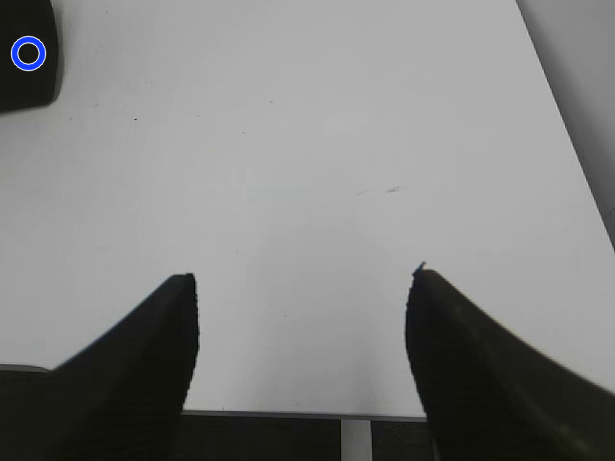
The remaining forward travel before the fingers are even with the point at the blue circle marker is 0.305 m.
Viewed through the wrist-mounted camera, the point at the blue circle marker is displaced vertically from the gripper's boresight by 0.032 m up.
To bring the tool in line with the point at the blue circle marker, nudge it left.
